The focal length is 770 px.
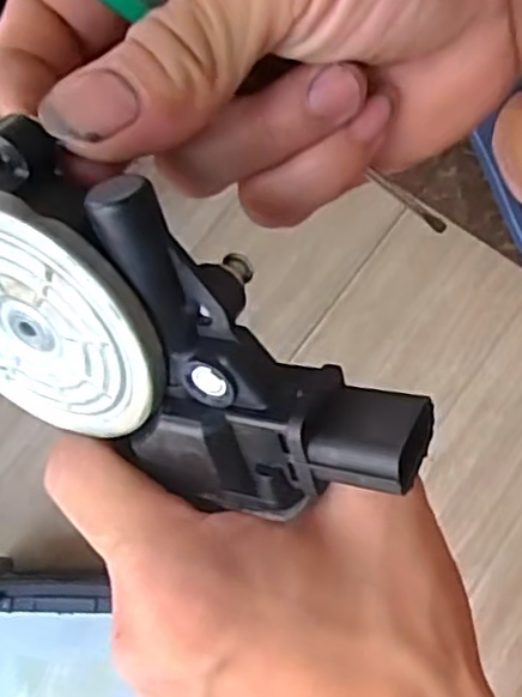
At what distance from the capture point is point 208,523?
0.577 ft

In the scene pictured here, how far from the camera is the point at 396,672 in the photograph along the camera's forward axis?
17.5cm

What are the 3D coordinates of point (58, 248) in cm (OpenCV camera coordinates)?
(-3.9, -1.9, 15.2)

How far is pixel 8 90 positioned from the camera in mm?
176

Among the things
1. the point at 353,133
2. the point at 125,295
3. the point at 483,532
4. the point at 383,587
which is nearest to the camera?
the point at 125,295

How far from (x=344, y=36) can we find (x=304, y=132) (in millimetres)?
24

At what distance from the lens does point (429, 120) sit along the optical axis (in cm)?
21.2

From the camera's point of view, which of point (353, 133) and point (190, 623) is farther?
point (353, 133)

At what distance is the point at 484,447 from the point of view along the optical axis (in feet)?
2.25

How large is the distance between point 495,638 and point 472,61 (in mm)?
563

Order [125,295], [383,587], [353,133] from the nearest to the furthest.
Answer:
[125,295] < [383,587] < [353,133]

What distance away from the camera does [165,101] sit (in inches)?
6.69

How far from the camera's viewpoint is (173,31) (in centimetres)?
17.0

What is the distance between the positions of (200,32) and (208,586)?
118mm

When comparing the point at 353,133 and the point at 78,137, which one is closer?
the point at 78,137

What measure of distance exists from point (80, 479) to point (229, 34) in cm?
10.5

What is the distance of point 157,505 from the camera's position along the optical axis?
17.7 cm

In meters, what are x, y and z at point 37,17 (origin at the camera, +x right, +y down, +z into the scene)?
(-0.053, -0.078, 0.192)

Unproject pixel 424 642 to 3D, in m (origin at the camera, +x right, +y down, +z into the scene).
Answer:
(0.039, 0.070, 0.178)

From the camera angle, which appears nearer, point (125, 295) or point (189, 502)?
point (125, 295)

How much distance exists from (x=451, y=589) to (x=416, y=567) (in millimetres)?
13

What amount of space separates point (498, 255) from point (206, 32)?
0.62m

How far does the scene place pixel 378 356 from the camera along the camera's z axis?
0.71 m
